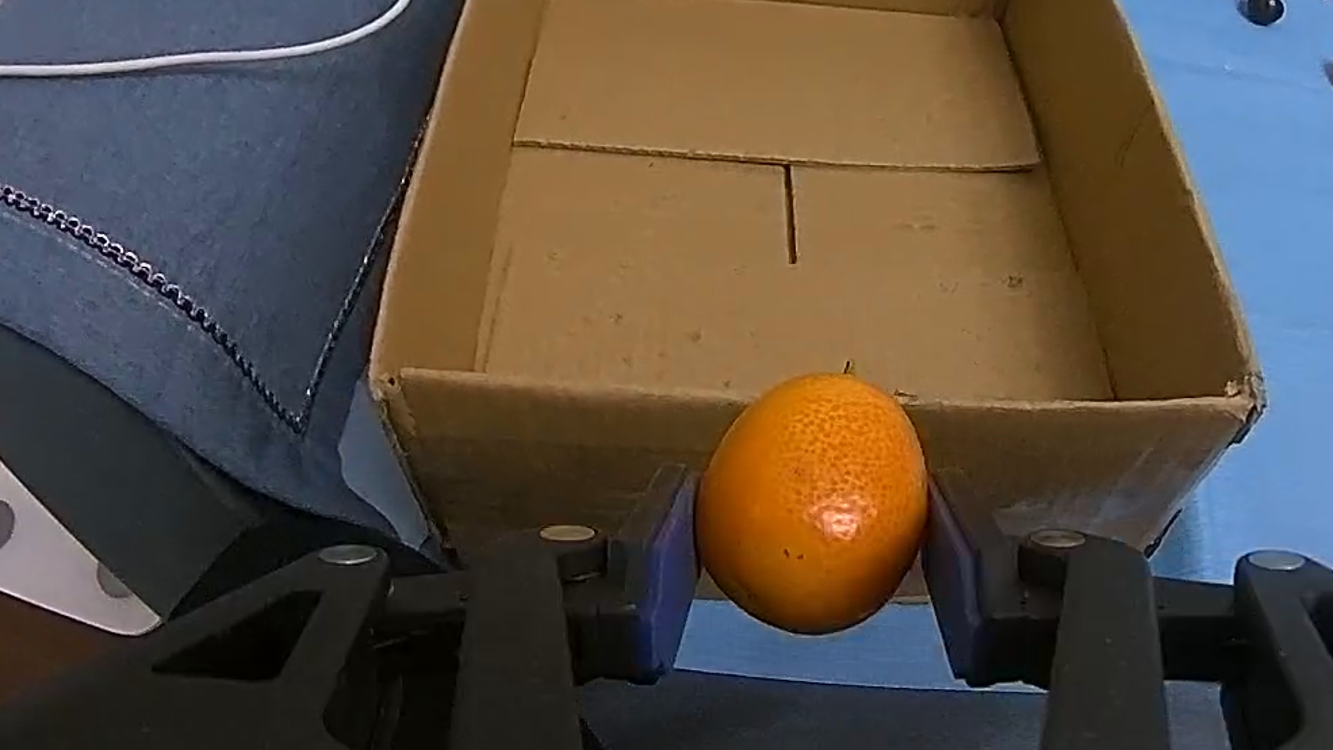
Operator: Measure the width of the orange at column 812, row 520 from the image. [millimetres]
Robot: 34
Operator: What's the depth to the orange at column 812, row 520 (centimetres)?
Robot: 13.1
